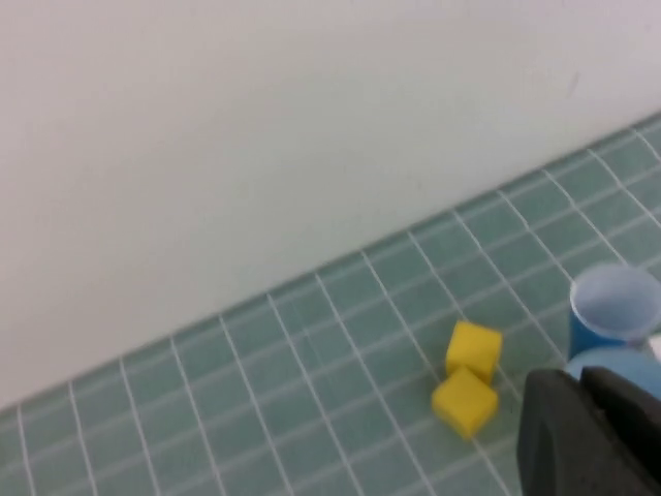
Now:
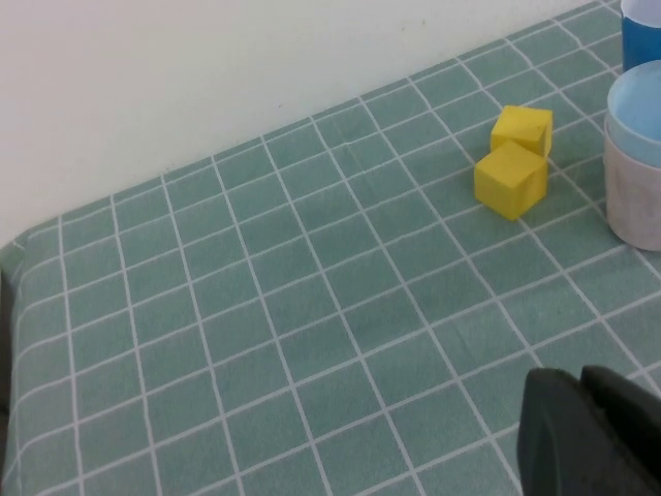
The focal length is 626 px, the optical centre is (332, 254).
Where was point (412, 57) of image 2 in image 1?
[368, 233]
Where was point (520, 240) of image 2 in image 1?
[474, 465]
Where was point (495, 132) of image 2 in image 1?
[449, 357]
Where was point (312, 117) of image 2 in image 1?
[270, 295]
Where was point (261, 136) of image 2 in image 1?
[219, 317]
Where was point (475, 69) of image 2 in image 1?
[428, 251]
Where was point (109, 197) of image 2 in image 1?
[67, 386]
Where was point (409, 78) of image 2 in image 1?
[365, 252]
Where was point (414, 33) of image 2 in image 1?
[370, 217]
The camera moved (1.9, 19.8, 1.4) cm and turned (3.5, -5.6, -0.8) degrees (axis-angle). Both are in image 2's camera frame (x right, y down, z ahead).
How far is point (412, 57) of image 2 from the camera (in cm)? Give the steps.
Match in image 1: (368, 233)
Lens distortion: small
Without the rotation = (368, 233) rotated by (-3.5, 5.6, 0.8) degrees = (430, 272)
Shift in y = 272 - 57 = 215 px
Pixels from centre = 272 - 254 = 18 px
Depth = (focal length * move down - pixels from centre * move ahead) / shift = (626 * 19.8 - 18 * 1.4) / 215 = (12394.8 - 25.2) / 215 = 12369.6 / 215 = 57.5 cm
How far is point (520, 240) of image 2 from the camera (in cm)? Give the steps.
Match in image 1: (474, 465)
Lens distortion: small
Without the rotation = (474, 465) rotated by (-3.5, 5.6, 0.8) degrees = (541, 518)
Shift in y = 518 - 240 = 278 px
Pixels from centre = 518 - 254 = 264 px
Depth = (focal length * move down - pixels from centre * move ahead) / shift = (626 * 19.8 - 264 * 1.4) / 278 = (12394.8 - 369.6) / 278 = 12025.2 / 278 = 43.3 cm
